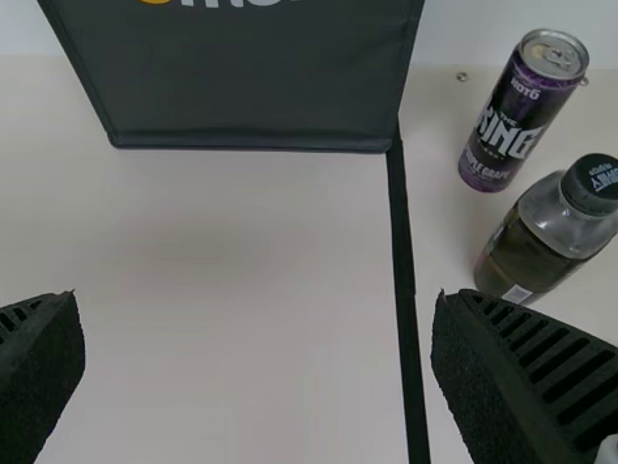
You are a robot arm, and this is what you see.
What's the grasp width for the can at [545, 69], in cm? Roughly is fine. 5
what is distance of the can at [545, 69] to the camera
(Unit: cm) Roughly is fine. 39
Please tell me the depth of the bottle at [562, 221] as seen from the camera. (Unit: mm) 352
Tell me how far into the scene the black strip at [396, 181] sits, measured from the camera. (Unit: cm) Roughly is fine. 52
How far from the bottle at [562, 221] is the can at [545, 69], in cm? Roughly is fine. 13
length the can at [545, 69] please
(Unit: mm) 154
